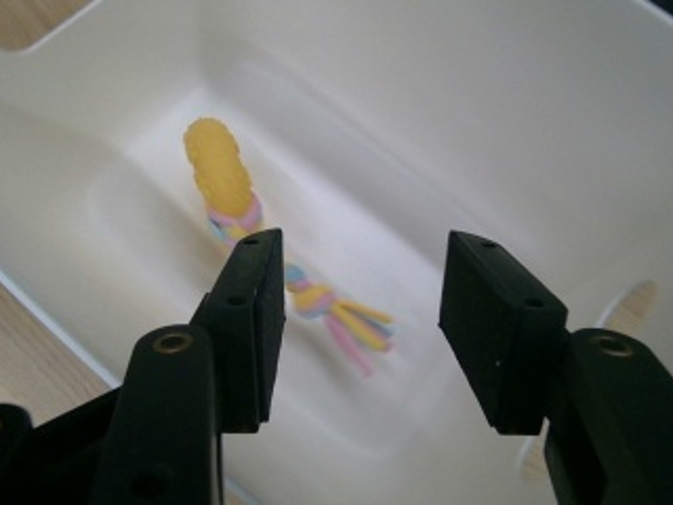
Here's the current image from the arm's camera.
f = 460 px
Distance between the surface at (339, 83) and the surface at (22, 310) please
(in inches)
8.5 in
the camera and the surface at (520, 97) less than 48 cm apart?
Yes
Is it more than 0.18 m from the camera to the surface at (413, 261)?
Yes
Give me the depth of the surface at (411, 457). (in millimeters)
235 mm
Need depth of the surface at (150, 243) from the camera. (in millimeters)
249 mm
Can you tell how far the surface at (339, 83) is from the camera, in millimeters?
268 mm
